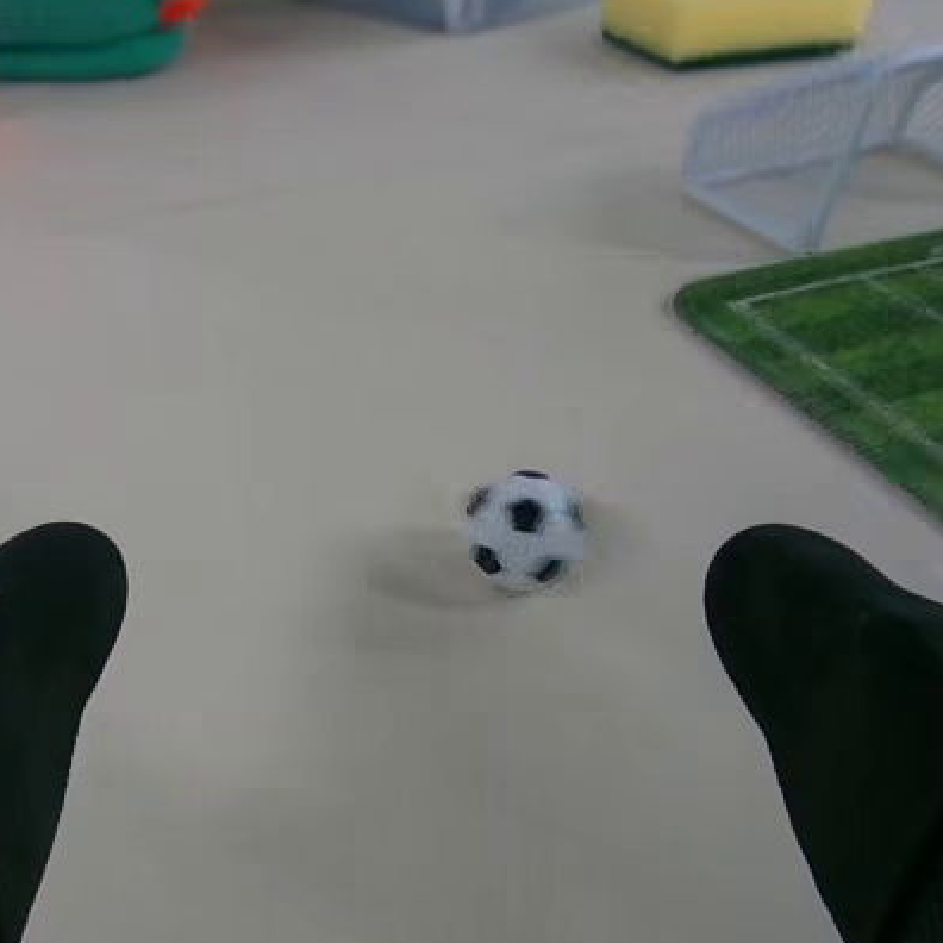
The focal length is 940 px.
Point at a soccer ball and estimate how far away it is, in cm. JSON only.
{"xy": [527, 522], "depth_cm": 17.4}
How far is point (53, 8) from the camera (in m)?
0.384
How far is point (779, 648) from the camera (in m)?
0.091
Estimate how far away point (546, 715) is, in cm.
14.8
